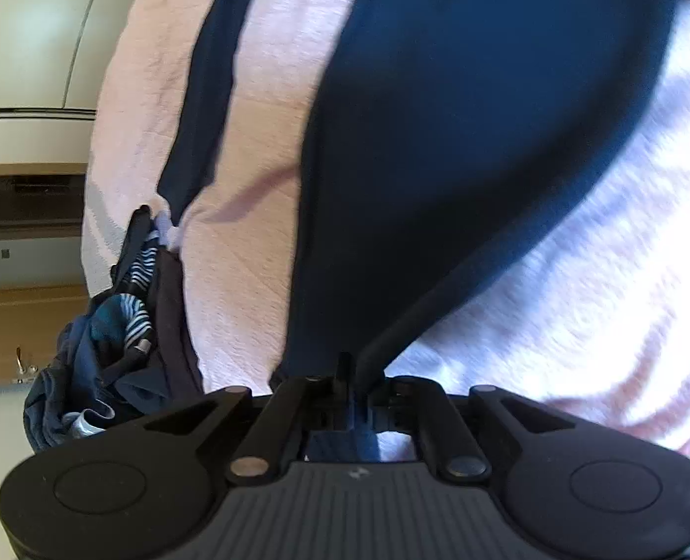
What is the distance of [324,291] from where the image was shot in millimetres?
183

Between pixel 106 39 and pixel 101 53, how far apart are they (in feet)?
0.243

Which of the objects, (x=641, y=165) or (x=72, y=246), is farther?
(x=72, y=246)

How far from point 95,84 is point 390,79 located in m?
1.935

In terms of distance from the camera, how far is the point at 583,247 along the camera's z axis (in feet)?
0.350

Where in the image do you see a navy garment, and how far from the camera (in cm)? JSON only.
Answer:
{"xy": [464, 130], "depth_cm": 12.8}

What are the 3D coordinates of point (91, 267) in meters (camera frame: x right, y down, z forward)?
(-0.629, -0.031, 0.766)

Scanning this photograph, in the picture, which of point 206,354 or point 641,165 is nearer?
point 641,165

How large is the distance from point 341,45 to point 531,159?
115 millimetres

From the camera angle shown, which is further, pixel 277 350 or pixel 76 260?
pixel 76 260

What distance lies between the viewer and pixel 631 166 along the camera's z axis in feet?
0.297

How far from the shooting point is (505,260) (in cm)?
12.4

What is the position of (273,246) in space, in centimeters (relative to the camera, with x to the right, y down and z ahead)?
(-4.5, -2.1, 22.9)

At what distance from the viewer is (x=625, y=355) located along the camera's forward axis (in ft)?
0.314

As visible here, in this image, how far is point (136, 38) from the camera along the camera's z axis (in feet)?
2.203

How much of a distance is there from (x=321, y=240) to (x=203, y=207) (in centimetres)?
18.2

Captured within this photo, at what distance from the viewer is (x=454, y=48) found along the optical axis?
124 millimetres

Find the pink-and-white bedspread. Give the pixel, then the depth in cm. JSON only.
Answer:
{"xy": [588, 303], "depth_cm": 10.6}

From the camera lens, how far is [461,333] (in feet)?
0.472
